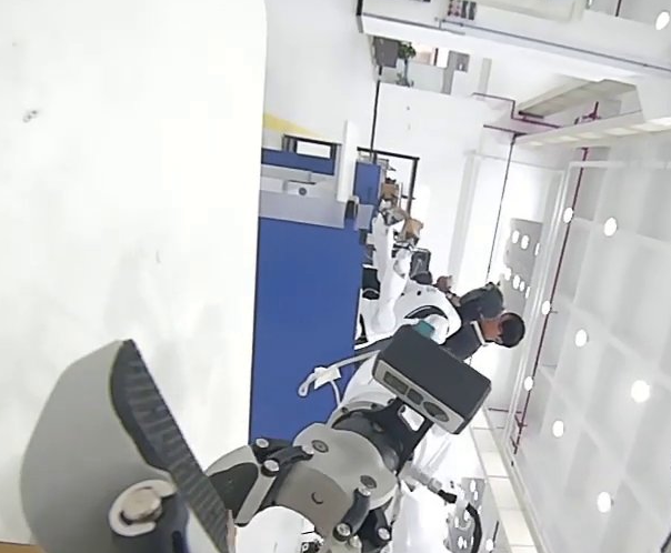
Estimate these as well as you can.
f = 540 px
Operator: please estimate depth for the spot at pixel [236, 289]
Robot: around 630 mm
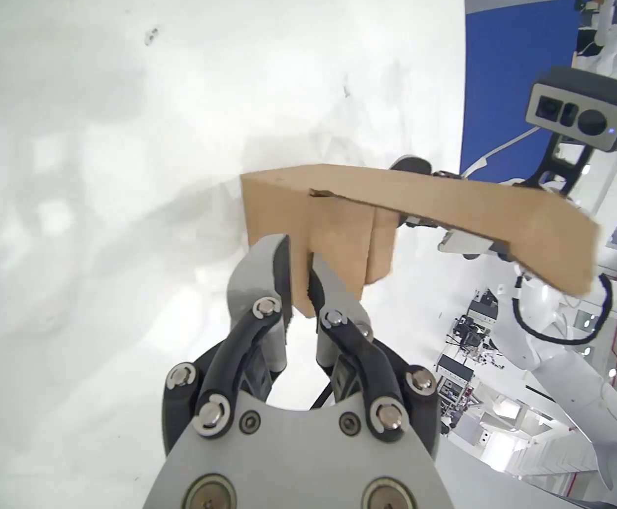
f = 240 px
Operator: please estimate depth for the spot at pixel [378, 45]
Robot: around 225 mm
